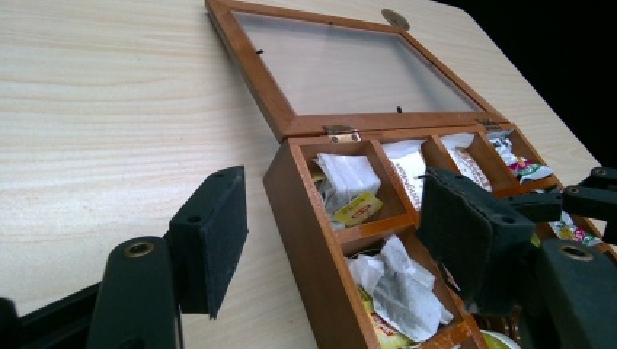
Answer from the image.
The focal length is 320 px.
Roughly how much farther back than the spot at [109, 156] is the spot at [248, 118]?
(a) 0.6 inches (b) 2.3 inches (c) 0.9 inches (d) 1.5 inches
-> (b) 2.3 inches
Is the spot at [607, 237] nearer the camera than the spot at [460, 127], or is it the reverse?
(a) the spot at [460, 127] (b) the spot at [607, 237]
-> (b) the spot at [607, 237]
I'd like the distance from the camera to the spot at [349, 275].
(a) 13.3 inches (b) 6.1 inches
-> (b) 6.1 inches
